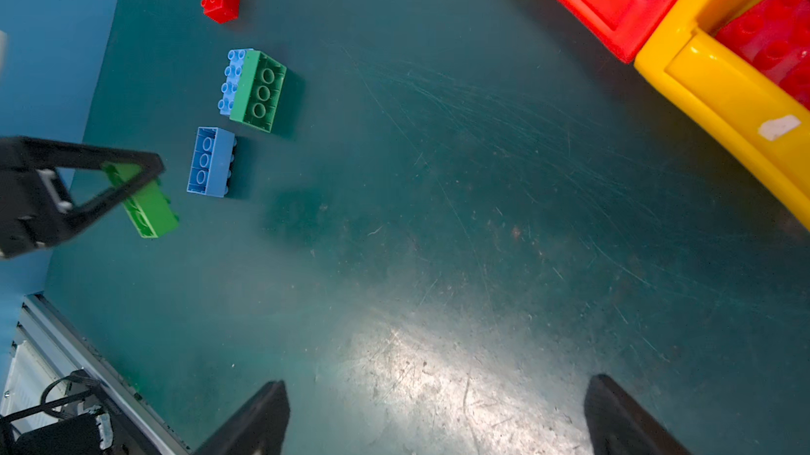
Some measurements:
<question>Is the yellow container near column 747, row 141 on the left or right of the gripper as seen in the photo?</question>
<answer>Should be right.</answer>
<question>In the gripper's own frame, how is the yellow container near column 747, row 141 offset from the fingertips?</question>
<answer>It's 148 millimeters to the right, 48 millimeters up and 82 millimeters forward in the gripper's frame.</answer>
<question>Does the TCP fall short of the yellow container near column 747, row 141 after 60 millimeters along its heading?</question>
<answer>Yes.</answer>
